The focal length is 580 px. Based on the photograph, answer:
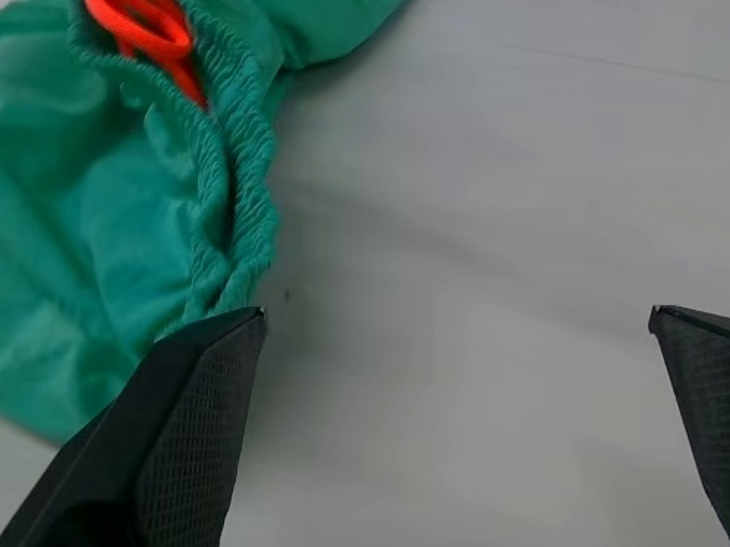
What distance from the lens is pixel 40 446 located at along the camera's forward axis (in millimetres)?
179

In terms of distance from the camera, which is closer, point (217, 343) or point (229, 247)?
point (217, 343)

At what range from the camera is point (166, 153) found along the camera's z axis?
0.199m

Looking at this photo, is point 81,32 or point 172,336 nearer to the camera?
point 172,336

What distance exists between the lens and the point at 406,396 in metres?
0.172

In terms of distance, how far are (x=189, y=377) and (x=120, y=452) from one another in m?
0.013

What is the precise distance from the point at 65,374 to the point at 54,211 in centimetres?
6.4

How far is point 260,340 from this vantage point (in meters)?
0.100

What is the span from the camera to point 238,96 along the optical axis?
0.621ft

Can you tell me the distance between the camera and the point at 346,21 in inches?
12.24

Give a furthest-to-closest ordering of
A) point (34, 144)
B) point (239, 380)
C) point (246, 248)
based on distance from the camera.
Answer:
point (34, 144), point (246, 248), point (239, 380)

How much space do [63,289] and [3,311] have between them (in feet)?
0.066

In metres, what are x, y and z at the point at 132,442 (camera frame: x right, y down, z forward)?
(-0.025, 0.018, 0.063)

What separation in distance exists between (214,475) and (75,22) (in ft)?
0.602

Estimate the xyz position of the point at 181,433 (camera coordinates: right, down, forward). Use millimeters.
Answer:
(-21, 18, 68)

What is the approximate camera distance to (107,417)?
2.62 inches

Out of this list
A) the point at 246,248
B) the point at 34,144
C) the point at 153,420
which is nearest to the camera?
the point at 153,420

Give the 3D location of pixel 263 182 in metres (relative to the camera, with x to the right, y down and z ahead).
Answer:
(-0.029, -0.026, 0.168)

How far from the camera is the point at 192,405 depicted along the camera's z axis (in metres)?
0.071

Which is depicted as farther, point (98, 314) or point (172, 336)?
point (98, 314)

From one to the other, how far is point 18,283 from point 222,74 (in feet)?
0.309

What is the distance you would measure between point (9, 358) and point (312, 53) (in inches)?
8.14

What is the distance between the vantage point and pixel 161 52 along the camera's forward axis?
7.58 inches
